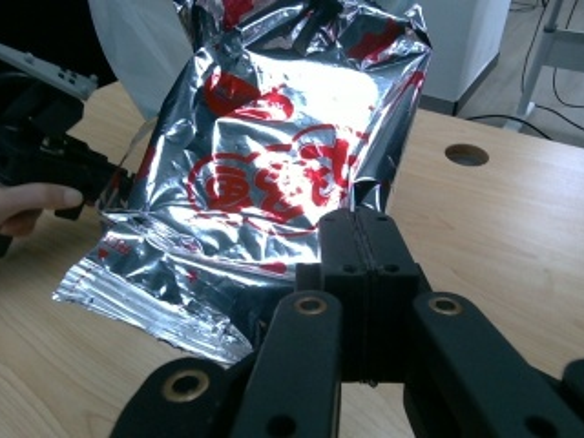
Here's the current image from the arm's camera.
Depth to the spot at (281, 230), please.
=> 14.1 cm
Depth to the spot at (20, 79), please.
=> 30.1 cm
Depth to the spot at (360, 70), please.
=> 17.1 cm
